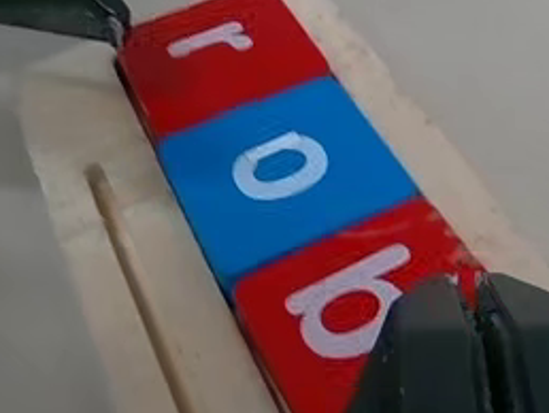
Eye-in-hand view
* **farthest of point (230, 96) and the red tile at (341, 314):** Point (230, 96)
* **blue tile pixel:** (284, 169)
* **wooden tray (x, y):** (118, 324)
